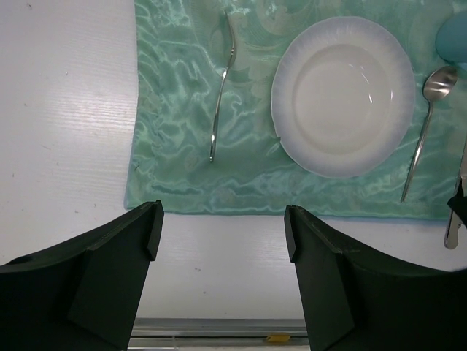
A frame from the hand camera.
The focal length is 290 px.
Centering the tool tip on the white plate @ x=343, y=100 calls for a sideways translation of 16.0 centimetres to the right.
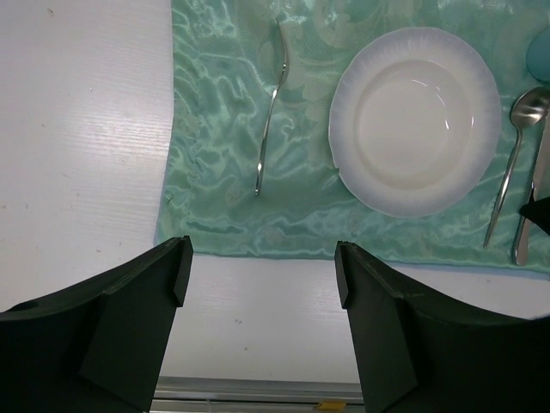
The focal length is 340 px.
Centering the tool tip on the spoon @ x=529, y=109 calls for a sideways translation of 32.1 centimetres to the right.
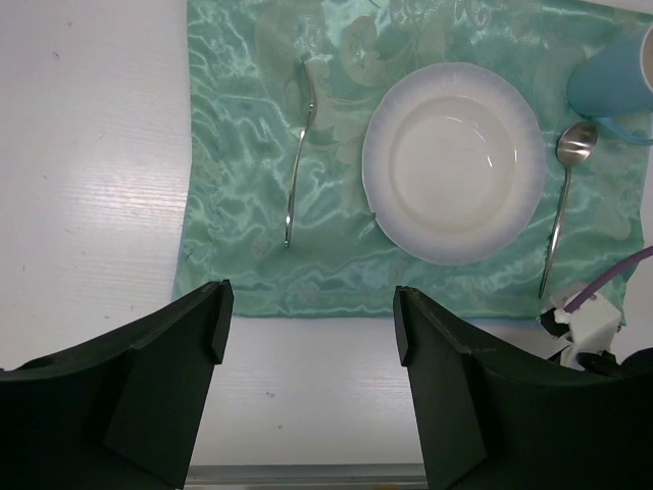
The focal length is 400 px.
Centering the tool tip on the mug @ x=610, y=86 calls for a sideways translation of 29.9 centimetres to the right.
